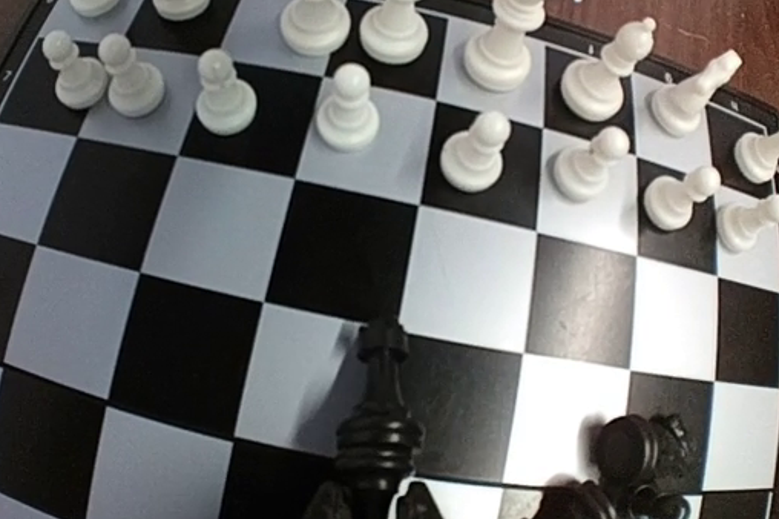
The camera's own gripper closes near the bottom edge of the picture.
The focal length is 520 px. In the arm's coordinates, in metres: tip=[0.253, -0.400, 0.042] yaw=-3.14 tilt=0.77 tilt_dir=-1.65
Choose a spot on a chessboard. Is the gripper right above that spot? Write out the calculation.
Chessboard: at (124, 373)
Going straight down, the gripper lands at: (374, 504)
Gap right in the image ≈ -0.057 m
Gap up in the image ≈ 0.025 m
Image right, in the arm's axes = (cos(yaw), sin(yaw)) = (cos(-3.14), sin(-3.14)) = (-1.000, -0.002)
Image up, in the arm's axes = (-sin(yaw), cos(yaw)) = (0.002, -1.000)
Move = gap right × image right + gap up × image up = -0.057 × (-1.000, -0.002) + 0.025 × (0.002, -1.000) = (0.057, -0.025) m
New position = tip + move = (0.253, -0.400) + (0.057, -0.025) = (0.310, -0.425) m
Distance to move = √(0.057² + (-0.025)²) = 0.062 m
Lined up (within 0.02 m)? 0.062 ≥ 0.02, so no
